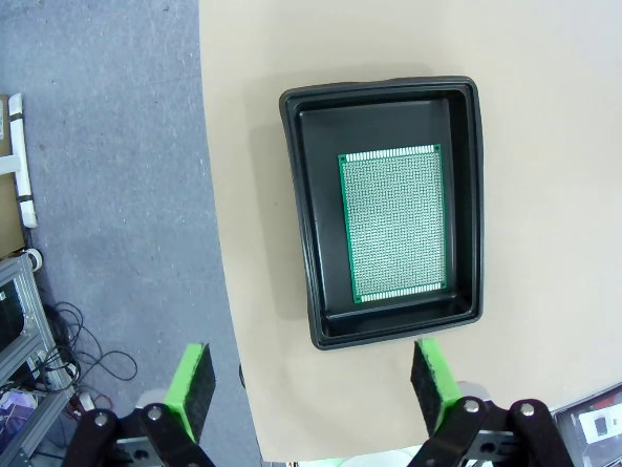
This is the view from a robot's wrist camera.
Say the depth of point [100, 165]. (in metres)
Roughly 1.111m

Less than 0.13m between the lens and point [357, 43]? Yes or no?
No

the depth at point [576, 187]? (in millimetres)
Roughly 290mm

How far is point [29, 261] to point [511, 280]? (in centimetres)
Roughly 143.3cm

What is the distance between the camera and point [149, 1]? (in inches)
Roughly 38.4in

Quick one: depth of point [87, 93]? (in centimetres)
Roughly 104.3cm

